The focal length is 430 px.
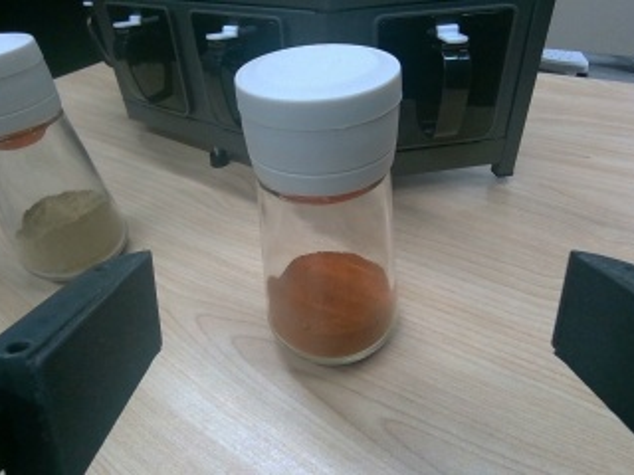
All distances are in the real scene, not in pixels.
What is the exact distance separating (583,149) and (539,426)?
0.871 ft

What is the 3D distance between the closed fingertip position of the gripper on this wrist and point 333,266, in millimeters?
58

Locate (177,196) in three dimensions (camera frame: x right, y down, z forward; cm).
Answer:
(-11.3, -3.3, 34.8)

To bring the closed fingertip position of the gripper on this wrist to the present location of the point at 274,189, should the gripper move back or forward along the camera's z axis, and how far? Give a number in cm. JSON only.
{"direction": "forward", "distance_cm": 4.3}

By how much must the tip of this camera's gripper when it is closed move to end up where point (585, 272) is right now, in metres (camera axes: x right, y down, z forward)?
(0.045, 0.000, -0.027)

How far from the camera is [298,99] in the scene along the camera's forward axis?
12.8 centimetres

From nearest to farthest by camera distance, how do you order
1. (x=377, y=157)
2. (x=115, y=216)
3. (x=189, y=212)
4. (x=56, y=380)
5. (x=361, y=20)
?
(x=56, y=380) < (x=377, y=157) < (x=361, y=20) < (x=115, y=216) < (x=189, y=212)

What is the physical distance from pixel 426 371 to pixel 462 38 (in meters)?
0.18

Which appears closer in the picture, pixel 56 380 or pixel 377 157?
pixel 56 380

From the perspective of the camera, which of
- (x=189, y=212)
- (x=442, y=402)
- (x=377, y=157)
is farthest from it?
(x=189, y=212)

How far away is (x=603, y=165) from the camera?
1.089 feet

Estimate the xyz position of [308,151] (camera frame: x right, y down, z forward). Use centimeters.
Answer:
(-0.3, -2.7, 13.8)

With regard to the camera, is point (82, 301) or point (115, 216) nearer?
point (82, 301)

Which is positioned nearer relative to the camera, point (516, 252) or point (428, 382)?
point (428, 382)

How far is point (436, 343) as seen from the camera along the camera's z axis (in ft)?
0.70

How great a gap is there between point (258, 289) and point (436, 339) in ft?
0.34

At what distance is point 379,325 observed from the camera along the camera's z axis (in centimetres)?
19.9

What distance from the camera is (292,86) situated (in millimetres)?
136

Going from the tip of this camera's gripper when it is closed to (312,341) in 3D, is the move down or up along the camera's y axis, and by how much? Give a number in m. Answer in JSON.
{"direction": "down", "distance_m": 0.040}

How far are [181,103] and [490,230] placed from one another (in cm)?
27.1

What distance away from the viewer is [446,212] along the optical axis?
0.30 metres

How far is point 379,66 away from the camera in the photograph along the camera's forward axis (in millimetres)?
143

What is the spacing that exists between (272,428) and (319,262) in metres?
0.08

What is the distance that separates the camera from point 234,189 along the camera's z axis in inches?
13.78

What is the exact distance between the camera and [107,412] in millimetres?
75

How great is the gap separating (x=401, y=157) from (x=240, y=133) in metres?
0.13

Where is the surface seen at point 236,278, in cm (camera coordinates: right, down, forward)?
(-4.9, 2.5, 26.6)
